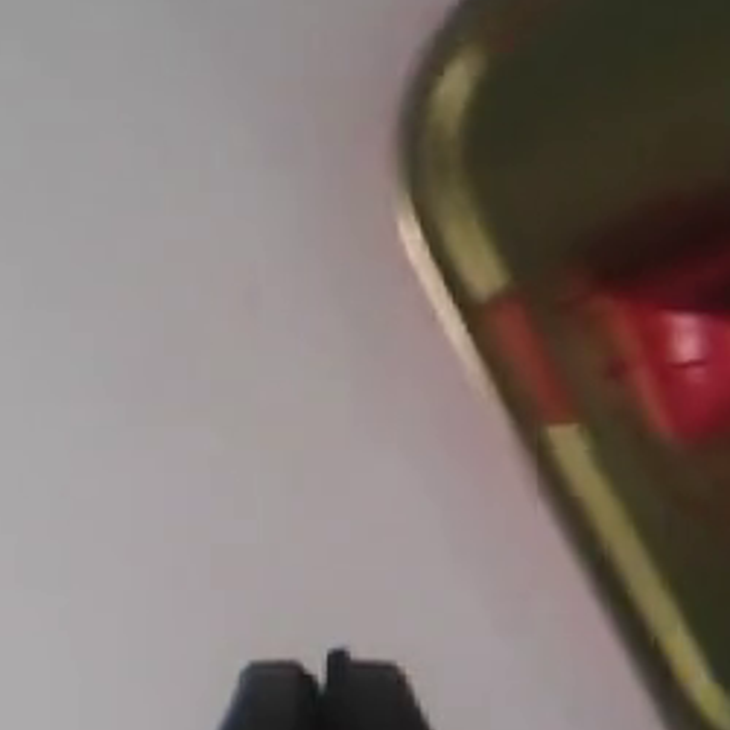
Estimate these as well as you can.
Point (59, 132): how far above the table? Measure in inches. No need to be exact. 0 inches.
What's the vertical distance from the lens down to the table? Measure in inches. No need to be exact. 8 inches.
